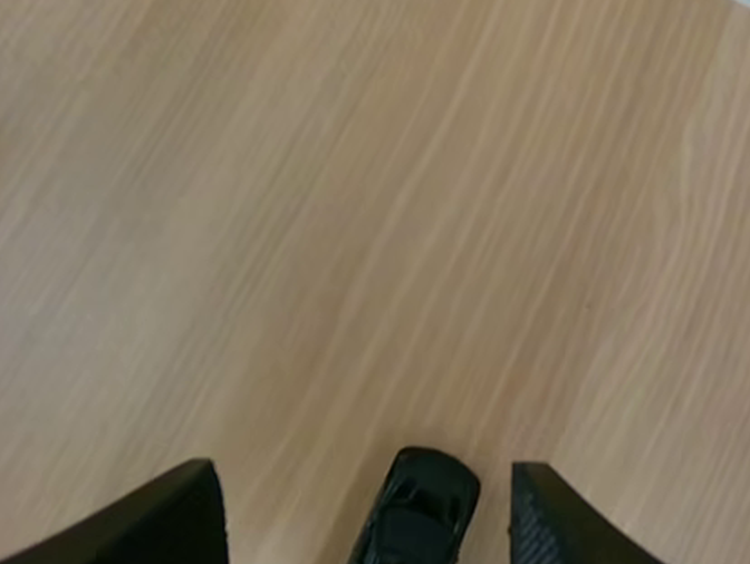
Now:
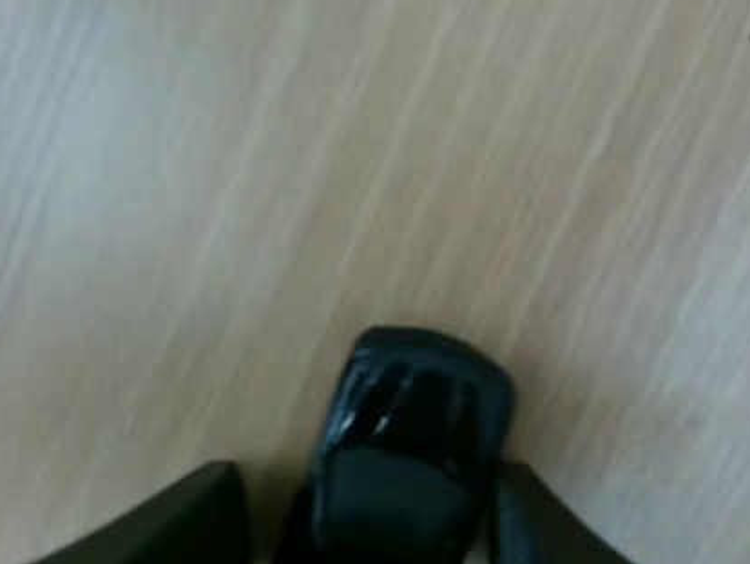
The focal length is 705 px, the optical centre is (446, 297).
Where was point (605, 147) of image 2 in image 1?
[518, 356]
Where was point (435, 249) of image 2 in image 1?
[429, 407]
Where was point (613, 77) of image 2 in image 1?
[521, 321]
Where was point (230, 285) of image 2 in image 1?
[317, 425]
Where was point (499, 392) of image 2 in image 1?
[464, 478]
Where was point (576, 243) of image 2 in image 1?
[504, 406]
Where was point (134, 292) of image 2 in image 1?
[263, 428]
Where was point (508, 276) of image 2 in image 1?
[468, 423]
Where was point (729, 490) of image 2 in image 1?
hidden
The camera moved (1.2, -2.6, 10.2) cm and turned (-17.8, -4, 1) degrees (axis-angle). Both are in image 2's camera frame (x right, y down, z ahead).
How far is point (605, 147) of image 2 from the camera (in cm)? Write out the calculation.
Match in image 1: (518, 356)
Lens distortion: small
Without the rotation = (518, 356) rotated by (17.8, 4, -1) degrees = (570, 132)
Shift in x = 570 - 605 = -35 px
Pixels from centre = 570 - 446 = 124 px
Depth = (focal length × move right - pixels from centre × move ahead) / shift = (705 × 1.2 - 124 × 10.2) / (-35) = (846 - 1264.8) / (-35) = -418.8 / (-35) = 12.0 cm
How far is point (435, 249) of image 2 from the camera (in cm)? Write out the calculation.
Match in image 1: (429, 407)
Lens distortion: small
Without the rotation = (429, 407) rotated by (17.8, 4, -1) degrees = (479, 186)
Shift in y = 186 - 249 = -63 px
Pixels from centre = 186 - 297 = -111 px
Depth = (focal length × move down - pixels from centre × move ahead) / shift = (705 × (-2.6) - (-111) × 10.2) / (-63) = (-1833 - (-1132.2)) / (-63) = -700.8 / (-63) = 11.1 cm
